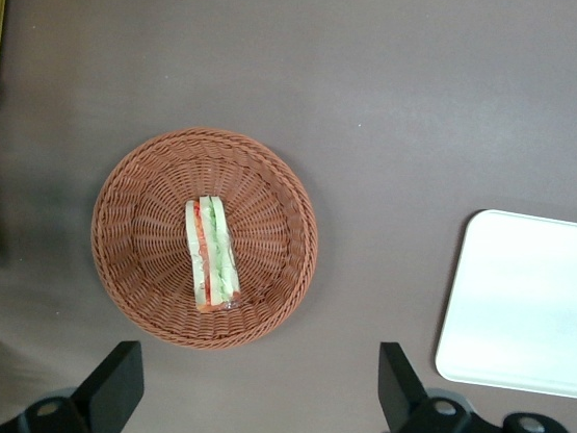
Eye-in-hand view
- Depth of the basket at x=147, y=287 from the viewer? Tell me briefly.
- Close to 57.3 cm.
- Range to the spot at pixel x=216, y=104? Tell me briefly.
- About 54.6 cm from the camera.
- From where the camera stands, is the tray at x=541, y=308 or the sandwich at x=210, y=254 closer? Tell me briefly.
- The sandwich.
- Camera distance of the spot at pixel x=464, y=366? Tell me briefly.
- 60.2 cm from the camera.
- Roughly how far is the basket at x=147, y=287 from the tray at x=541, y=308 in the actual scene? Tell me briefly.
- Around 57.6 cm, point to point.
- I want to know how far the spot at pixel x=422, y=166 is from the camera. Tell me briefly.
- About 55.8 cm.
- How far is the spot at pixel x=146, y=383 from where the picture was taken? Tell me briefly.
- 61.3 cm, roughly.
